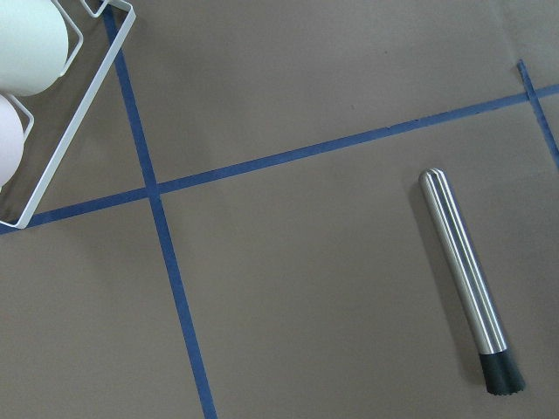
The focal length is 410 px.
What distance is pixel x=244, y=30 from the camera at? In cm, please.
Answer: around 40.2 cm
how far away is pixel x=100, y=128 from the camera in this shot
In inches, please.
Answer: around 14.5 in
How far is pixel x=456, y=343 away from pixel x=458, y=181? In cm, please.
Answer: around 15.6 cm
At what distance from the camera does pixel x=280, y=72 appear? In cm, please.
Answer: around 39.9 cm
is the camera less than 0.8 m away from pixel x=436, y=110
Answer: yes
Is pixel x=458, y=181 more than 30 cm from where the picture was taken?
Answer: yes
